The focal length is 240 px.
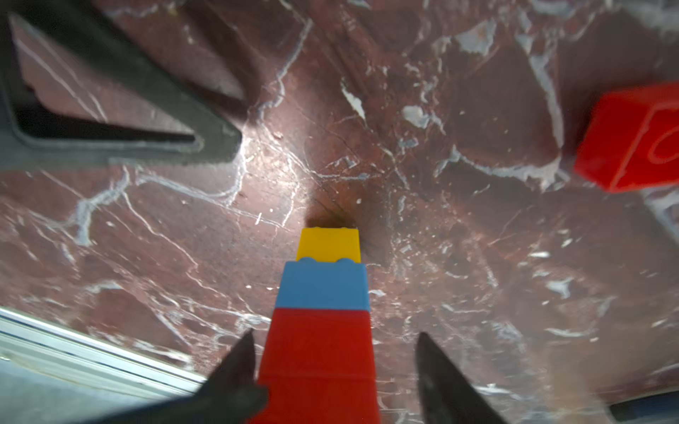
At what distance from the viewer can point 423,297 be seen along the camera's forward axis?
0.566 ft

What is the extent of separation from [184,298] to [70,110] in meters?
0.129

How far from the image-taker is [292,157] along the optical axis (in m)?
0.117

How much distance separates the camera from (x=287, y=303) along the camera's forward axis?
0.261 feet

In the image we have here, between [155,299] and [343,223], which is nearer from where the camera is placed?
[343,223]

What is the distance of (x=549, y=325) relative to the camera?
0.187m

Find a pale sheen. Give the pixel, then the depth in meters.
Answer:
[265, 154], 0.117 meters

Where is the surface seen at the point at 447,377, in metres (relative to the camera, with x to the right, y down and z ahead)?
(0.033, 0.047, 0.070)

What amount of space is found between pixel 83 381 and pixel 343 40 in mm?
398

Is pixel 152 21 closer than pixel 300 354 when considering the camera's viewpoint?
No

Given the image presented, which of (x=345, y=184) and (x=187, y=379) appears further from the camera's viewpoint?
(x=187, y=379)

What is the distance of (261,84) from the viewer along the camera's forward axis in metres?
0.100

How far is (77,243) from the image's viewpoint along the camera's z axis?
0.505 ft

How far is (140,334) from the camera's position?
214 millimetres

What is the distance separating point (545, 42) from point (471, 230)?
0.282ft

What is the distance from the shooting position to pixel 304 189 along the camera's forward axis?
126mm

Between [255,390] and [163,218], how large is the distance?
0.390 ft

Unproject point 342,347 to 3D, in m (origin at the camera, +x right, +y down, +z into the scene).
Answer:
(0.002, 0.038, 0.069)
